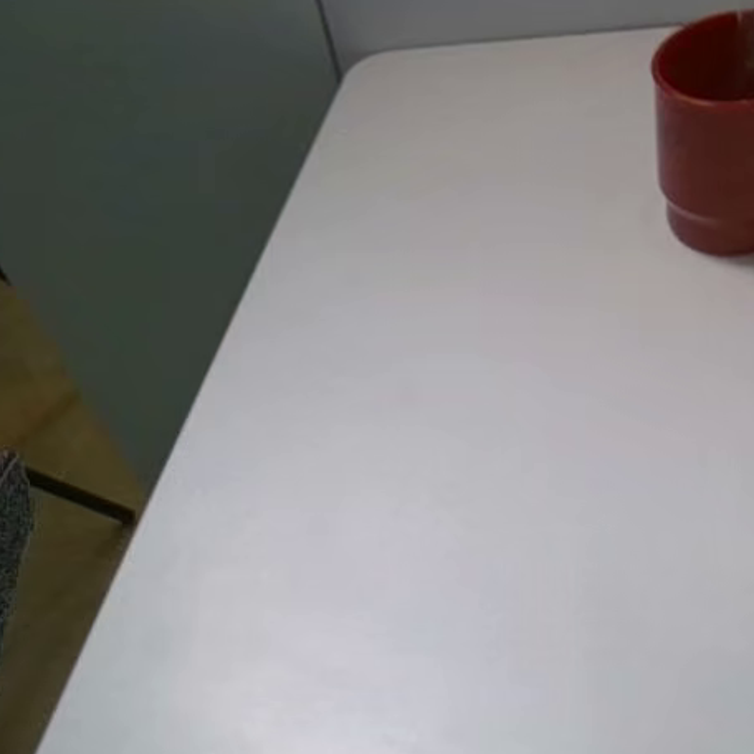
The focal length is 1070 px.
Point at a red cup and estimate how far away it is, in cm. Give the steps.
Location: (738, 113)
Edge pixels: (744, 12), (744, 252)
Size in the image = 252 - 12 = 240 px
Real size ~ 11.3 cm
Depth = focal length * real size / size in the image = 1070 * 11.3 / 240 = 50.4 cm
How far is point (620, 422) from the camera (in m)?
0.482
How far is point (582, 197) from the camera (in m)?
0.580
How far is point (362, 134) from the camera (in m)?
0.666
